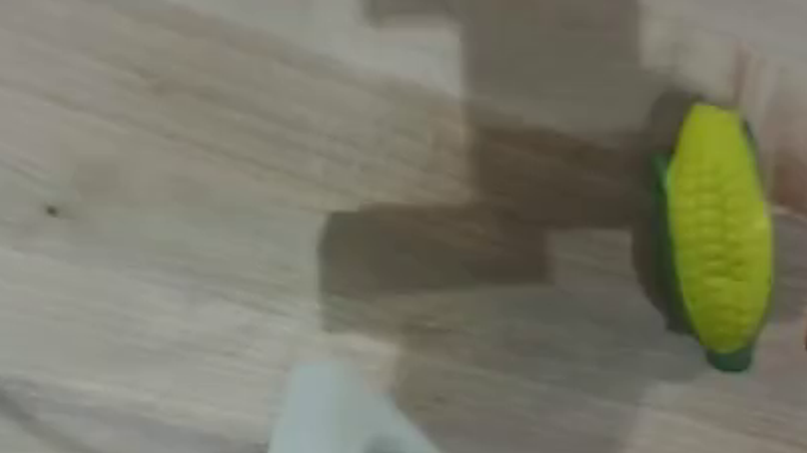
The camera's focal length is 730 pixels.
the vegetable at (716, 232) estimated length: 0.09 meters
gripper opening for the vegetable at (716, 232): 0.03 meters
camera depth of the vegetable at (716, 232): 0.24 meters
